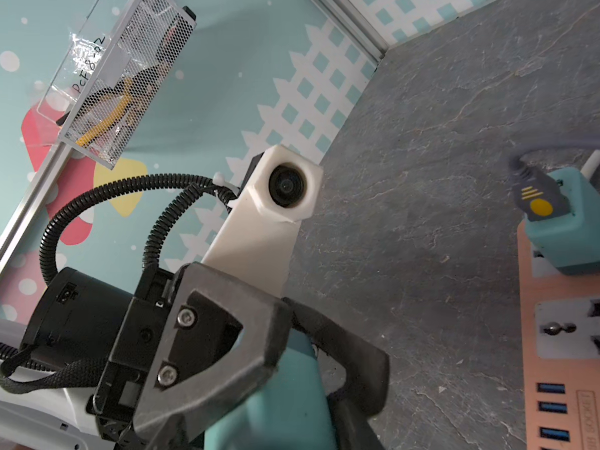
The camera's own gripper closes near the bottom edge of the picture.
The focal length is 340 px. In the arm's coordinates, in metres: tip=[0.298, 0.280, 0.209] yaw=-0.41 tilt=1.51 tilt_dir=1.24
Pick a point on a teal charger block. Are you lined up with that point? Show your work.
Teal charger block: pixel (269, 446)
Where the gripper would land if lowered vertically: (259, 439)
Gap right in the image ≈ 0.011 m
Gap up in the image ≈ -0.007 m
Image right, in the arm's axes = (cos(yaw), sin(yaw)) = (cos(-0.41), sin(-0.41)) = (0.917, -0.399)
Image up, in the arm's axes = (-sin(yaw), cos(yaw)) = (0.399, 0.917)
Move = gap right × image right + gap up × image up = 0.011 × (0.917, -0.399) + (-0.007) × (0.399, 0.917) = (0.007, -0.011) m
New position = tip + move = (0.298, 0.280) + (0.007, -0.011) = (0.305, 0.269) m
Distance to move = √(0.007² + (-0.011)²) = 0.013 m
Lined up (within 0.02 m)? 0.013 < 0.02, so yes
